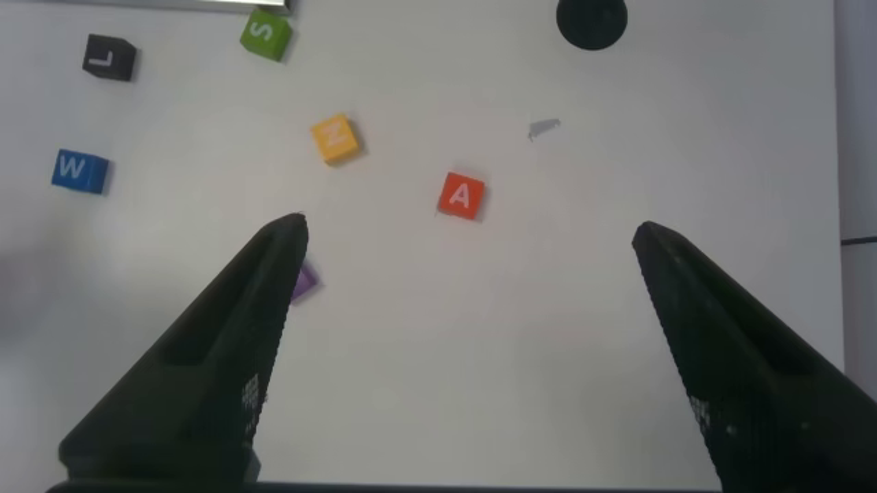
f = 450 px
### Where is the yellow tile located with respect to the camera? Answer as x, y, z in centimeters, with axes x right, y down, z forward.
[-7.8, -9.2, 34.3]

